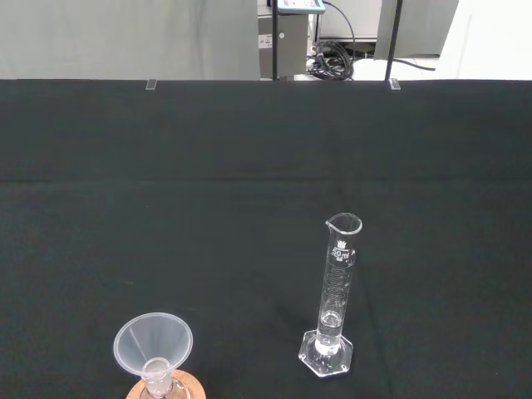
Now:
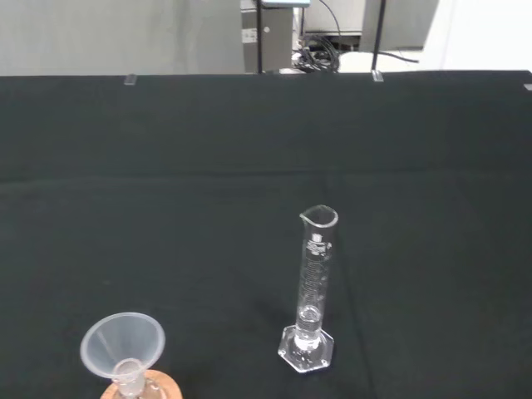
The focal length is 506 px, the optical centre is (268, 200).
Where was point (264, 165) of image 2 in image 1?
[283, 171]
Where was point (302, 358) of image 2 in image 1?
[322, 363]
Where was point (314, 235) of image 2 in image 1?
[339, 242]
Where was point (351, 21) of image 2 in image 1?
[365, 27]
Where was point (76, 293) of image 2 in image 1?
[101, 293]
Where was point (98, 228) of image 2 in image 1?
[122, 230]
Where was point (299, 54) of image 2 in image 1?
[313, 60]
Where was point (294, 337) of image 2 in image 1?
[315, 341]
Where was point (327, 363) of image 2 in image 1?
[346, 368]
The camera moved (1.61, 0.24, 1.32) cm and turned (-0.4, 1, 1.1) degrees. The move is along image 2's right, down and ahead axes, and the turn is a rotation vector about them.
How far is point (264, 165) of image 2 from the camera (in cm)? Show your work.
In image 1: (283, 171)
Lens distortion: small
With the camera's turn undone = (283, 171) rotated by (0.4, -1, -1.1) degrees = (274, 167)
Shift in x = 274 − 264 = 10 px
Pixels from centre = 274 − 268 = 6 px
Depth = (focal length × move right − pixels from centre × move ahead) ÷ shift = (506 × 1.61 − 6 × 1.32) ÷ 10 = (814.66 − 7.92) ÷ 10 = 806.74 ÷ 10 = 80.7 cm
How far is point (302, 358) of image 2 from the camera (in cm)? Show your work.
In image 1: (322, 363)
Lens distortion: small
With the camera's turn undone = (322, 363) rotated by (0.4, -1, -1.1) degrees = (316, 358)
Shift in x = 316 − 302 = 14 px
Pixels from centre = 316 − 268 = 48 px
Depth = (focal length × move right − pixels from centre × move ahead) ÷ shift = (506 × 1.61 − 48 × 1.32) ÷ 14 = (814.66 − 63.36) ÷ 14 = 751.3 ÷ 14 = 53.7 cm
